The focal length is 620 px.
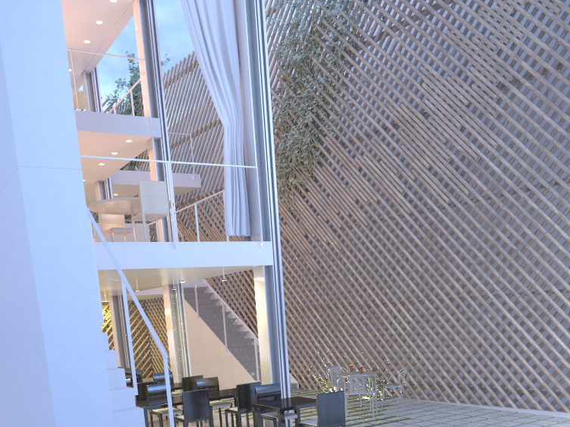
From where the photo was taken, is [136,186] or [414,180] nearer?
[414,180]

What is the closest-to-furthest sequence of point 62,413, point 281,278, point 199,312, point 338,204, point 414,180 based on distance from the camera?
point 62,413
point 281,278
point 414,180
point 338,204
point 199,312

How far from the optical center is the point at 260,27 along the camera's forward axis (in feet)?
16.2

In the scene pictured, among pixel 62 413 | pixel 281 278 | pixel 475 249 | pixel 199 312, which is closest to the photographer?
pixel 62 413

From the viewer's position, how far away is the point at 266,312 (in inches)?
181

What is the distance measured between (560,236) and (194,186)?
5.08m

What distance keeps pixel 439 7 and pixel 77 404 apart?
5017 millimetres

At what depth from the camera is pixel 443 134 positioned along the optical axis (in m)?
5.73

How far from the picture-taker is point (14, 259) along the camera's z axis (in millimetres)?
2288

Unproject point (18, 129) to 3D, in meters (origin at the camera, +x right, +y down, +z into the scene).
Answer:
(-0.80, -0.23, 2.09)

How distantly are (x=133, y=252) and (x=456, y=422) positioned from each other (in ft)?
8.44

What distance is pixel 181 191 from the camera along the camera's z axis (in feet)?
29.4

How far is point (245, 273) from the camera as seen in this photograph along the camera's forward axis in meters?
7.95

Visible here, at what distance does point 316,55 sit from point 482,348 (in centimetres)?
340

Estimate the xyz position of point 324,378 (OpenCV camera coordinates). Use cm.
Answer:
(44, 174, 679)

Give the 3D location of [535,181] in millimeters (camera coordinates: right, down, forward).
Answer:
(2334, -258, 6328)

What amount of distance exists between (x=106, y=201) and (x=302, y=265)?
9.61 feet

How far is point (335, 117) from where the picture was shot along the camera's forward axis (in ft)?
22.3

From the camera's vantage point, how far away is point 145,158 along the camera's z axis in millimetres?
10589

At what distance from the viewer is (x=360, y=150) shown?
8584 millimetres

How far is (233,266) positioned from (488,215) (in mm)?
3292

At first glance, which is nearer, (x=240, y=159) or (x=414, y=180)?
(x=240, y=159)

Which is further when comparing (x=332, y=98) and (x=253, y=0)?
(x=332, y=98)
